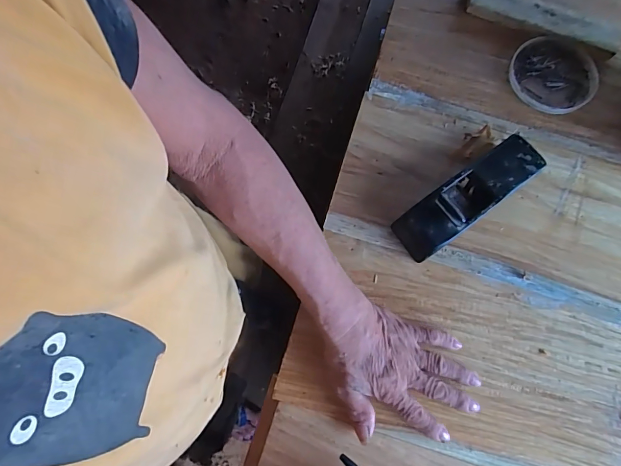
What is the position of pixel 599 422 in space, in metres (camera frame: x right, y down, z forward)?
(0.336, 0.220, 0.456)

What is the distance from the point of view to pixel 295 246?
0.387m

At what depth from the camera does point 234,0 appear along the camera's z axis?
152.6cm

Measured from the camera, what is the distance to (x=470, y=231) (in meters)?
0.511

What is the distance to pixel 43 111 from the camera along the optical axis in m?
0.170

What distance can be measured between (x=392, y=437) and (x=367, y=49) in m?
1.496

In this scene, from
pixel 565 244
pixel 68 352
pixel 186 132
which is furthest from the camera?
pixel 565 244

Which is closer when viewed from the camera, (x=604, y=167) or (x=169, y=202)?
(x=169, y=202)

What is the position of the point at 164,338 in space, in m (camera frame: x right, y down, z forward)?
(-0.095, 0.069, 0.256)

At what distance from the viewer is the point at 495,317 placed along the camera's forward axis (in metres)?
0.484

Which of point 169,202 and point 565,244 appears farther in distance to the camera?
point 565,244

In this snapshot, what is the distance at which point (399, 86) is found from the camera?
1.866 feet

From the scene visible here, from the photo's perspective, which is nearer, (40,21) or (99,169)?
(40,21)

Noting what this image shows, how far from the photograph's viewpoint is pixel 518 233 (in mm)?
515

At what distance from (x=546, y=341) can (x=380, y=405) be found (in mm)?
219

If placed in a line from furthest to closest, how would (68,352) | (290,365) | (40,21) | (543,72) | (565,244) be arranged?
(543,72) > (565,244) > (290,365) > (68,352) > (40,21)

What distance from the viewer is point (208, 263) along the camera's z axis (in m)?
0.320

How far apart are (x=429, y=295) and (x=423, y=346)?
64 mm

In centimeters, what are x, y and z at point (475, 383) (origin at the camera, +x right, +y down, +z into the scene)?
(19.1, 17.4, 45.2)

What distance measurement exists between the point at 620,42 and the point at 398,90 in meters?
0.350

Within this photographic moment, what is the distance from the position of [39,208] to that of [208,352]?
0.185 meters

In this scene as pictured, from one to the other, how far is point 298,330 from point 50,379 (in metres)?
0.309

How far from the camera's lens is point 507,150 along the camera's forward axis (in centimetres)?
50.7
